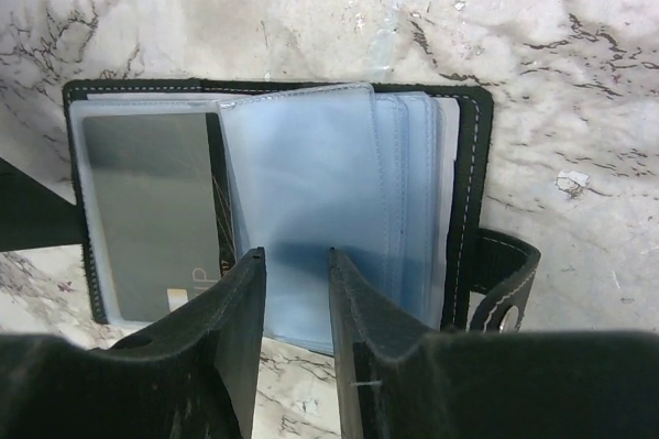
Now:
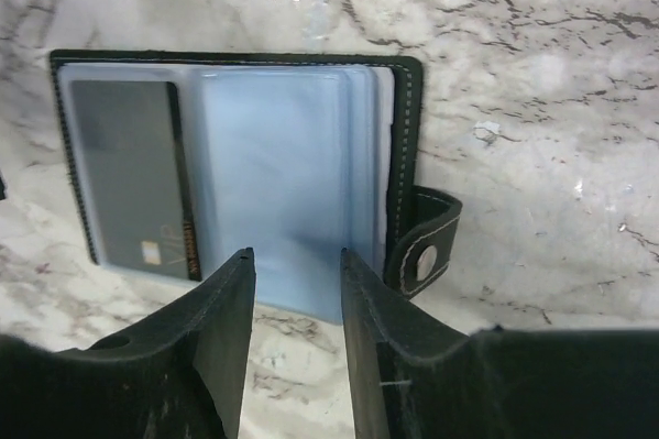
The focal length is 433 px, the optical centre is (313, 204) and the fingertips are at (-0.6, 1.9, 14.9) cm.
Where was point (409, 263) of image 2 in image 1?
[491, 328]
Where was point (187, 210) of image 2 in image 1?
[227, 250]
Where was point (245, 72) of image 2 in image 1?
[289, 96]
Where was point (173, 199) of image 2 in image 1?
[209, 237]
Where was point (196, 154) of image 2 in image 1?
[232, 189]
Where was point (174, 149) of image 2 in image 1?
[213, 182]
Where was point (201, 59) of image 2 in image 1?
[244, 89]
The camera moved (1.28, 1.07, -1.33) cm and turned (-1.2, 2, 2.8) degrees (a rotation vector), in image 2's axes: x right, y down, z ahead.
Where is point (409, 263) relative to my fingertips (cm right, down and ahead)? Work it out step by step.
In image 1: (491, 328)
Lens distortion: small
With the camera's turn undone = (491, 328) rotated by (1.2, -2, -2.8) degrees = (478, 308)
Disparity in x = 478 - 409 = 69 px
Pixels from centre = 478 - 313 = 165 px
Depth = (focal length × move right - pixels from centre × move ahead) / disparity = (433 × 1.28 - 165 × (-1.33)) / 69 = (554.24 - (-219.45)) / 69 = 773.69 / 69 = 11.2 cm
Right of the camera = (x - centre x) × depth / focal length = (409 - 313) × 11.2 / 433 = 2.5 cm
Down from the camera = (y - centre y) × depth / focal length = (263 - 204) × 11.2 / 433 = 1.5 cm
Offset = (right, down, depth) - fingertips = (2.5, 1.5, 11.2) - (-0.6, 1.9, 14.9) = (3.1, -0.4, -3.7) cm
If I closed now, would that point be between the fingertips? no
